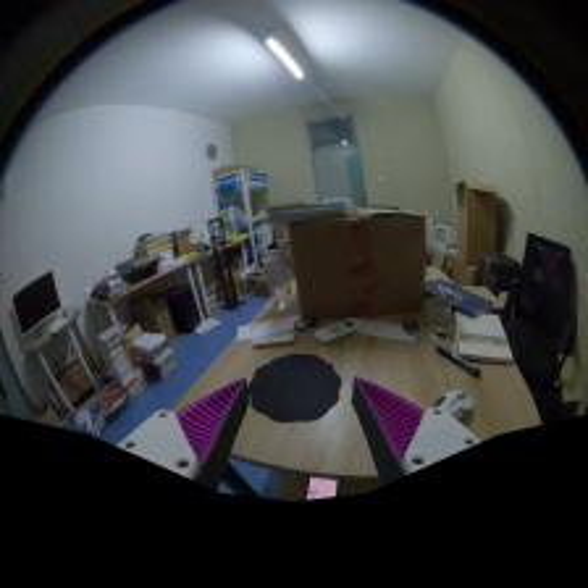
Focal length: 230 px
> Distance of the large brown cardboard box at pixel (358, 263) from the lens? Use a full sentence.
The distance from the camera to the large brown cardboard box at pixel (358, 263) is 0.66 meters.
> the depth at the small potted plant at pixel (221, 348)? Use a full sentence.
I'd need a view that shows the small potted plant, and this one doesn't.
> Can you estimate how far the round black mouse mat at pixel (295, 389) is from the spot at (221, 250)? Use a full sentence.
From the spot at (221, 250) to the round black mouse mat at pixel (295, 389) it is 2.65 meters.
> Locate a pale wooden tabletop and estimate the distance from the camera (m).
(263, 452), 0.32 meters
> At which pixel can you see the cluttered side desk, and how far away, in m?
(137, 282), 1.77 meters
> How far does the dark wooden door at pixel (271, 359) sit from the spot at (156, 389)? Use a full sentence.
This image doesn't seem to have a dark wooden door in it.
